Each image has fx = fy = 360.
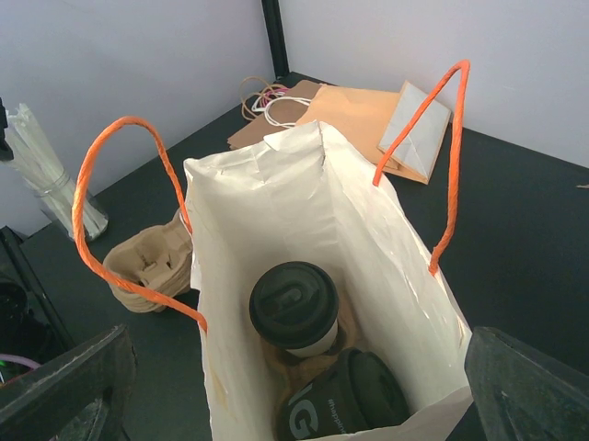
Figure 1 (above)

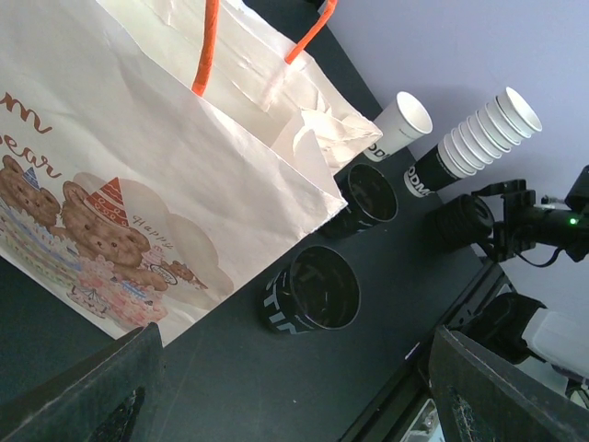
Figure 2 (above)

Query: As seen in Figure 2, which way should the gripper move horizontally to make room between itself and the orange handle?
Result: Right
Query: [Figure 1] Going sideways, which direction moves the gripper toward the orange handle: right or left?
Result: Right
